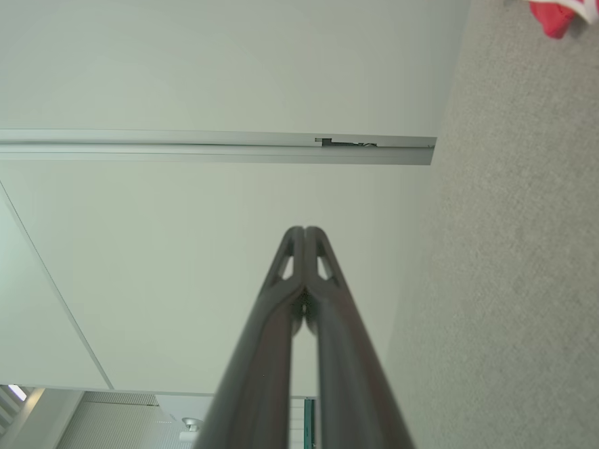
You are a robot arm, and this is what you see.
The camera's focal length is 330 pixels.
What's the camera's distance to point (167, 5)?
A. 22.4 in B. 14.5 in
A
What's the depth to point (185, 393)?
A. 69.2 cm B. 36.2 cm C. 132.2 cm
C
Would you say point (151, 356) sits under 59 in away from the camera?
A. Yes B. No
A
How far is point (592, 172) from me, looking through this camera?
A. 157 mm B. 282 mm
A
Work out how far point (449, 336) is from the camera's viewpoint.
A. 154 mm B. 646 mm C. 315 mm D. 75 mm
C
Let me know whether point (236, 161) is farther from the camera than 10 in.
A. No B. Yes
B
